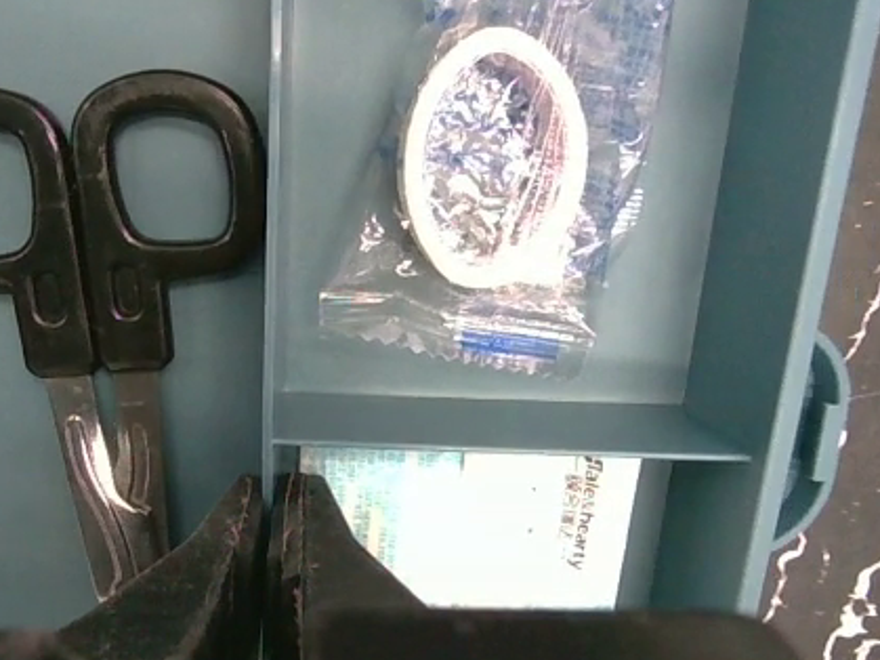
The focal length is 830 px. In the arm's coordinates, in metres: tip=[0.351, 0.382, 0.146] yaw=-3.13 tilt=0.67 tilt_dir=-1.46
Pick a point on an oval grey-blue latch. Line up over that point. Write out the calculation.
Oval grey-blue latch: at (818, 440)
Going straight down, the gripper lands at: (274, 488)
Gap right in the picture ≈ 0.108 m
Gap up in the picture ≈ 0.005 m
Picture right, in the arm's axes = (cos(yaw), sin(yaw)) = (cos(-3.13), sin(-3.13)) = (-1.000, -0.012)
Picture up, in the arm's axes = (-sin(yaw), cos(yaw)) = (0.012, -1.000)
Move = gap right × picture right + gap up × picture up = 0.108 × (-1.000, -0.012) + 0.005 × (0.012, -1.000) = (-0.108, -0.006) m
Target = tip + move = (0.351, 0.382) + (-0.108, -0.006) = (0.243, 0.376) m
Distance to move = √((-0.108)² + (-0.006)²) = 0.108 m
Lined up before moving (within 0.02 m)? 0.108 ≥ 0.02, so no
